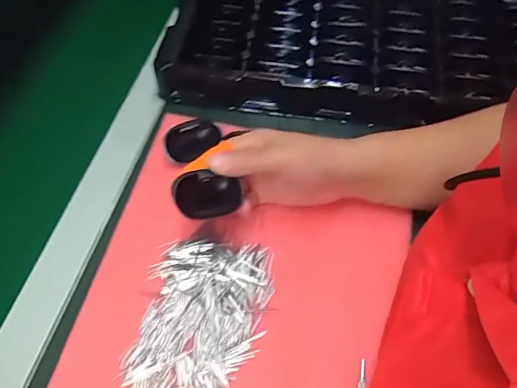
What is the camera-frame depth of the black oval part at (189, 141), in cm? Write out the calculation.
Opposite edges: (167, 155), (214, 123)
Real size parallel to the image plane ≈ 5.6 cm
Size in pixels = sqrt((214 - 167)^2 + (155 - 123)^2) = 57 px
Focal length ≈ 460 px
Depth = focal length * real size / size in pixels = 460 * 5.6 / 57 = 45.2 cm
